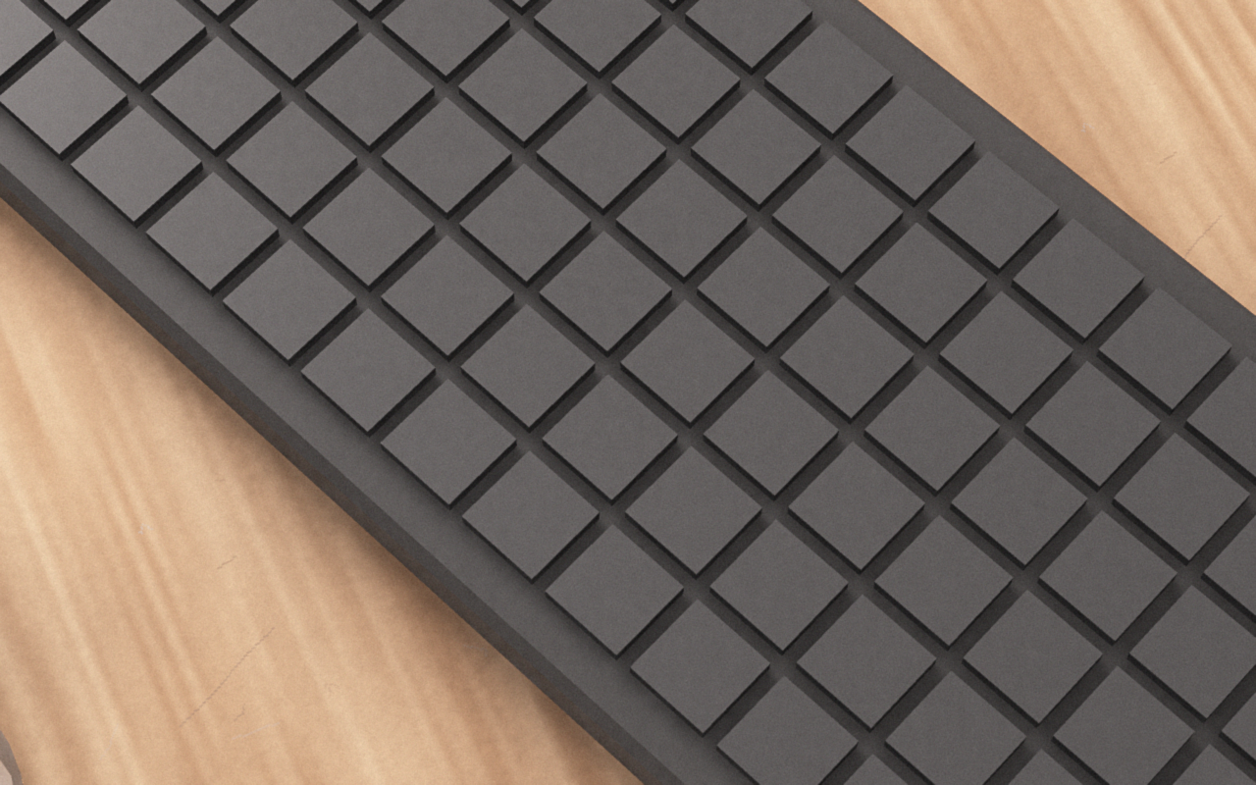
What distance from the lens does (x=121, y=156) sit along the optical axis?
0.52 meters

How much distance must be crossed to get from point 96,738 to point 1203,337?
0.20 m

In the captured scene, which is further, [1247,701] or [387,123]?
[387,123]

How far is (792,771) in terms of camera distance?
1.559 ft

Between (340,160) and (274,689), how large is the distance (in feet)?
0.30

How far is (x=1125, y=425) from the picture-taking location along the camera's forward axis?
49.9 centimetres

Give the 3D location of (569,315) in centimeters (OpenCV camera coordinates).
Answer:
(-1.0, -1.3, 50.7)

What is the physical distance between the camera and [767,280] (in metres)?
0.51

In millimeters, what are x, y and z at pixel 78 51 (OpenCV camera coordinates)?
(-97, -60, 530)

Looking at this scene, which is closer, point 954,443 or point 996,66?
point 954,443

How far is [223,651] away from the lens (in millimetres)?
501

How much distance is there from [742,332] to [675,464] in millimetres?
28

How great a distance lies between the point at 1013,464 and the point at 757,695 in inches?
2.29

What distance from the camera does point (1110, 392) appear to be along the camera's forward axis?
1.644ft

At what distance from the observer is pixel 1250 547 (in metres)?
0.49

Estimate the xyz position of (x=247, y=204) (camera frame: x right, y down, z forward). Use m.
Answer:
(-0.065, -0.032, 0.515)

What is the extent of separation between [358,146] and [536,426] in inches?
2.44

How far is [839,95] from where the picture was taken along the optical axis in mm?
523

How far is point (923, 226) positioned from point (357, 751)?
0.13 meters

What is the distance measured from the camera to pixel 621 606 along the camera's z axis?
1.595ft
